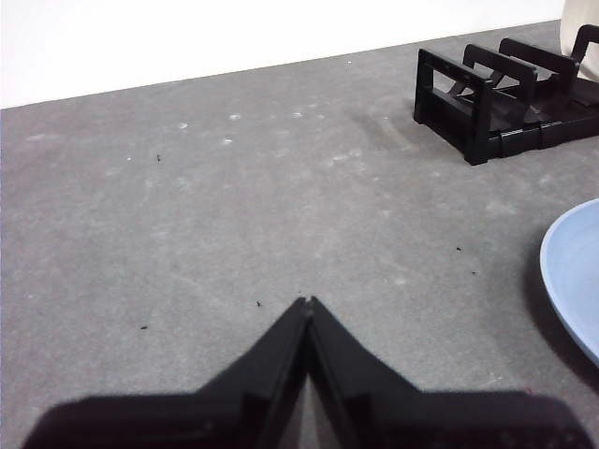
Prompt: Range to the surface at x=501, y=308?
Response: Around 25.6 cm

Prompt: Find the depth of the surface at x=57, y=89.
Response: Around 65.2 cm

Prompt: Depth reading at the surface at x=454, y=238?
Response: Around 31.2 cm

